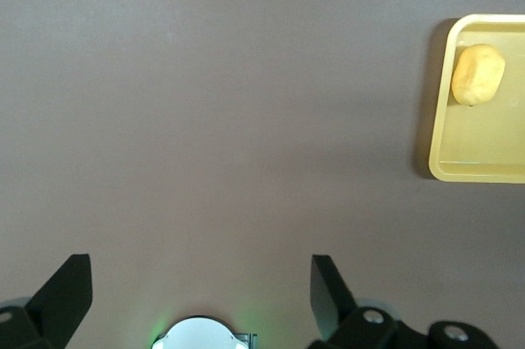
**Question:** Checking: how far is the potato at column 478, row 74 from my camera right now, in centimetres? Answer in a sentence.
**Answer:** Along the camera's viewing axis, the potato at column 478, row 74 is 54.7 centimetres out.

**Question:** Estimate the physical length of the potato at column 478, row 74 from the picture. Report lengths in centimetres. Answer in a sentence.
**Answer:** Judging from the image, the potato at column 478, row 74 is about 9.3 centimetres long.

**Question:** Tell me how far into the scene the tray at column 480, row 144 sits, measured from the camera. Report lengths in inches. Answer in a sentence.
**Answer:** The distance between the lens and the tray at column 480, row 144 is 24.3 inches.

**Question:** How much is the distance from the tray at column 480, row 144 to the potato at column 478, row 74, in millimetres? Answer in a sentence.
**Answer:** The actual distance between the tray at column 480, row 144 and the potato at column 478, row 74 is close to 136 millimetres.

